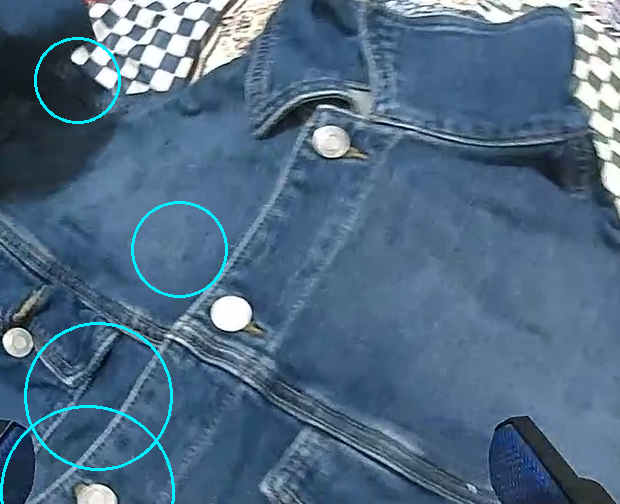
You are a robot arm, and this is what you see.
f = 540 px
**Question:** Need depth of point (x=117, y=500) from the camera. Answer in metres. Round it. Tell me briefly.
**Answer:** Its depth is about 0.20 meters.

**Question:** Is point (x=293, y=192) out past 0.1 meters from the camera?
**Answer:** yes

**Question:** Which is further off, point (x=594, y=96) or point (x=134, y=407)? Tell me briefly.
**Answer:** The more distant is point (x=594, y=96).

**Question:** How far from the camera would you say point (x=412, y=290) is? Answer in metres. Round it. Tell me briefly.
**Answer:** Close to 0.24 meters.

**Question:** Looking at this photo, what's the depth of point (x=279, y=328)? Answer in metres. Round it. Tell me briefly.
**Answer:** 0.24 meters from the camera.

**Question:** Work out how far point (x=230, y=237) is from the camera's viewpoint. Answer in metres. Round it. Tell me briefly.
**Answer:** Point (x=230, y=237) sits about 0.27 meters away.

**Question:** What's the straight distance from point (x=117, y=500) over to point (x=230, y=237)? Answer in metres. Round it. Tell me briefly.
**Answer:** ~0.14 meters

